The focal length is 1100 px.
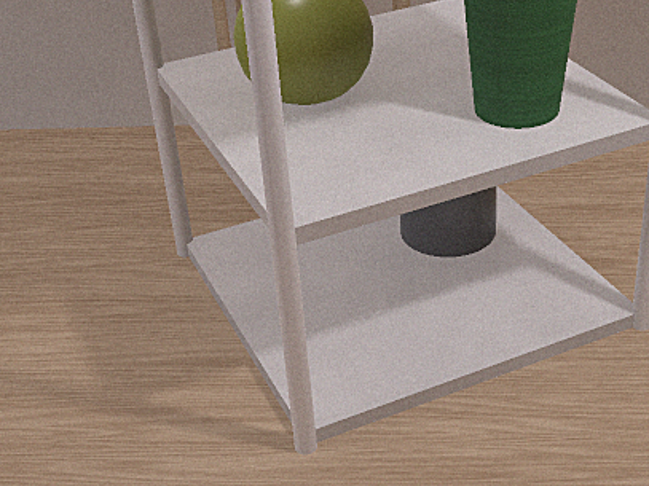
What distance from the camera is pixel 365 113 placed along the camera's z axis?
24.88 inches

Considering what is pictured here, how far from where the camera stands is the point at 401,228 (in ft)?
2.50

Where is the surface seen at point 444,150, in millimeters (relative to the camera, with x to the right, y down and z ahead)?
(65, -50, 590)

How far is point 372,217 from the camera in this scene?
0.55m

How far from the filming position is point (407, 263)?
738mm

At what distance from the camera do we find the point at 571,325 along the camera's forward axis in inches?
26.37

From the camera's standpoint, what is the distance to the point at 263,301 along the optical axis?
71.4 cm

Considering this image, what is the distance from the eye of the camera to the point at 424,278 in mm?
723

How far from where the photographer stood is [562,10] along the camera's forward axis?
566 mm

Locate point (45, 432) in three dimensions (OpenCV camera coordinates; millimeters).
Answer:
(-161, 110, 641)

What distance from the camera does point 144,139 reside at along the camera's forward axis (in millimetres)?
936
